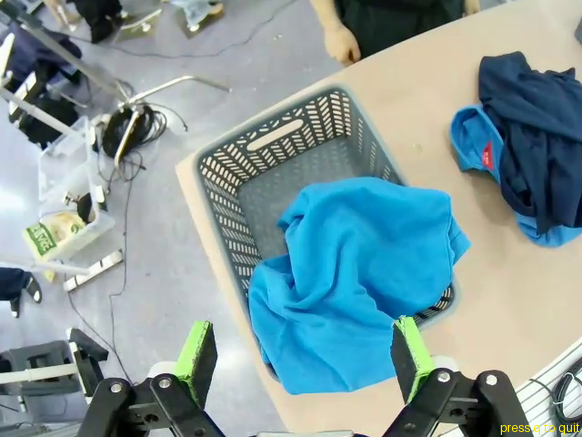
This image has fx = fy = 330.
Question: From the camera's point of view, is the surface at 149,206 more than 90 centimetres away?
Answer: yes

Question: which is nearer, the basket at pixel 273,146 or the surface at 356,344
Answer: surface at 356,344

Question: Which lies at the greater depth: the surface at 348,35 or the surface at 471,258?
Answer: surface at 348,35

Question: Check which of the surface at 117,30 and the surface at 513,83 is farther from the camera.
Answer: surface at 117,30

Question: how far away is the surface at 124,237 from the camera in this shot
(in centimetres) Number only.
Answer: 159.5

